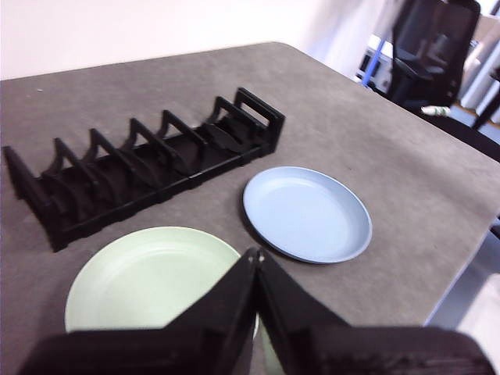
Prompt: Camera view: the plate seen at (x=301, y=210) left or right of the gripper?
Response: right

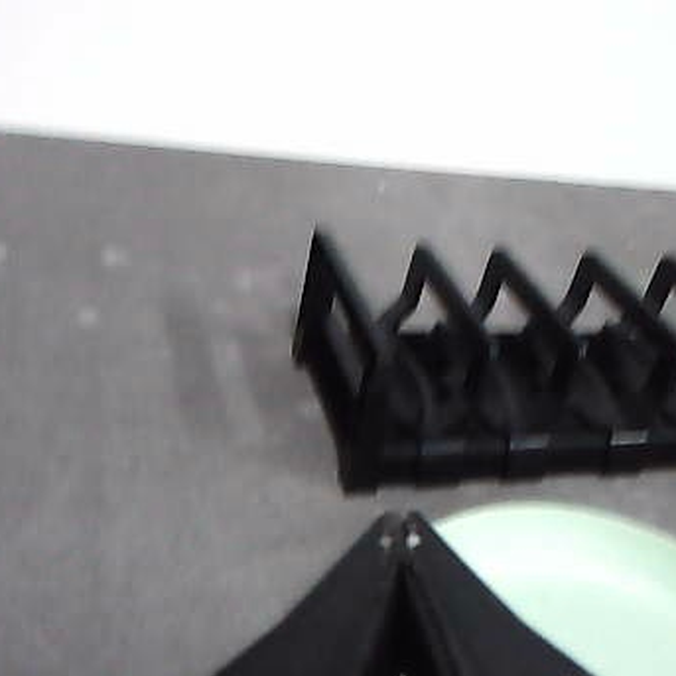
Prompt: Camera view: the green plate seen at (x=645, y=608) left or right of the gripper?
Response: right

